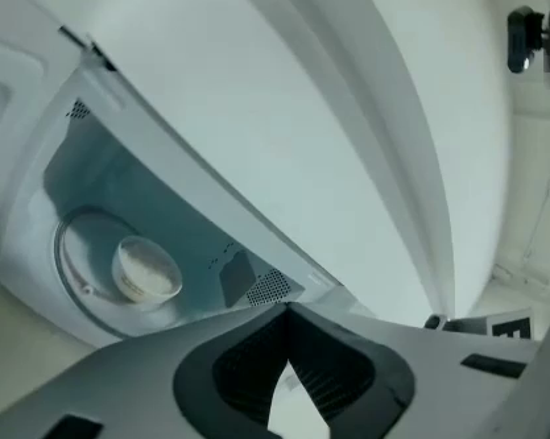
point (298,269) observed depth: 21 centimetres
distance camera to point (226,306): 30 centimetres
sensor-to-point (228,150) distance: 40 centimetres
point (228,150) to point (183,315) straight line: 32 centimetres
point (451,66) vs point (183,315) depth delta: 9 centimetres
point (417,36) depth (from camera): 29 centimetres
